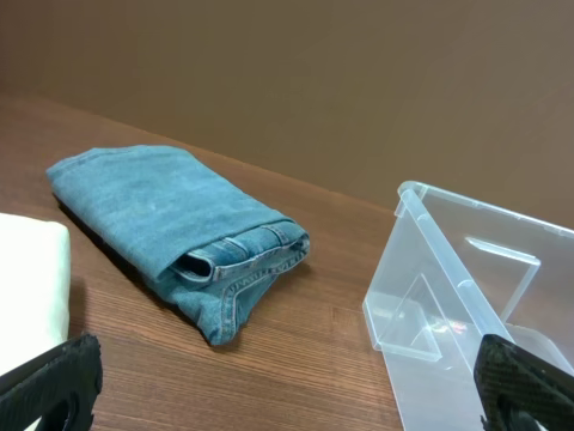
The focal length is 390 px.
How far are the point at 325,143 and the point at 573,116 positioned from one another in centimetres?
36.5

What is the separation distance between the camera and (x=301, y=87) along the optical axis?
0.56m

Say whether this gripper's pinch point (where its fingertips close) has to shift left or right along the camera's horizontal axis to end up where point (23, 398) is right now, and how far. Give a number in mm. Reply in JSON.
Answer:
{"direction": "left", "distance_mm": 47}

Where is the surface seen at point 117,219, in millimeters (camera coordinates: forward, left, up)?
(344, 149, -4)

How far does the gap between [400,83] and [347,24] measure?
0.360 ft

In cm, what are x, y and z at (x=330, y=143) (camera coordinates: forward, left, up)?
(59.7, -6.7, 11.1)

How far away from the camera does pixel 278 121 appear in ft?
1.92

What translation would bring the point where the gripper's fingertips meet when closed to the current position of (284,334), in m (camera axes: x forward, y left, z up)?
(0.243, 0.003, -0.070)

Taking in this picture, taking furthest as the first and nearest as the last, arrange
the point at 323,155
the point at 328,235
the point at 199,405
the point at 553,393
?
the point at 323,155 → the point at 328,235 → the point at 199,405 → the point at 553,393

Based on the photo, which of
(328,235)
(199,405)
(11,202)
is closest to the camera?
(199,405)

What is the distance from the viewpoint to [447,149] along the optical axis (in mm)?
593

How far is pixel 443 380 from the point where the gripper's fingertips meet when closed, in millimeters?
200

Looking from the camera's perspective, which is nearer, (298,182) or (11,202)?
(11,202)

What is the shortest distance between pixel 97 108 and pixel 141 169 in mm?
242

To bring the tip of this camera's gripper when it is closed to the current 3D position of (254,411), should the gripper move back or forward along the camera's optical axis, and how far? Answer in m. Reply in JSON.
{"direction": "forward", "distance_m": 0.174}

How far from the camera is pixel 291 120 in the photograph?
583mm

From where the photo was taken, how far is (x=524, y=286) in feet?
1.34

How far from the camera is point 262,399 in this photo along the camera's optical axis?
27.8cm

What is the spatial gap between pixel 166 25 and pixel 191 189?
26.0 cm

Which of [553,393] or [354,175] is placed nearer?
[553,393]

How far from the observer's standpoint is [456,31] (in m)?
0.51

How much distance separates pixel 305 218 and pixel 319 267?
0.338ft

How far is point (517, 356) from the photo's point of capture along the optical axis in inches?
3.13

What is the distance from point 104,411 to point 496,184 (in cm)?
61.4

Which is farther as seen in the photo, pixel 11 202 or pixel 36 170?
pixel 36 170

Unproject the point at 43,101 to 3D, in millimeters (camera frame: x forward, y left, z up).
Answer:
(577, 362, 170)

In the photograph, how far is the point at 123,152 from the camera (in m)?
0.43
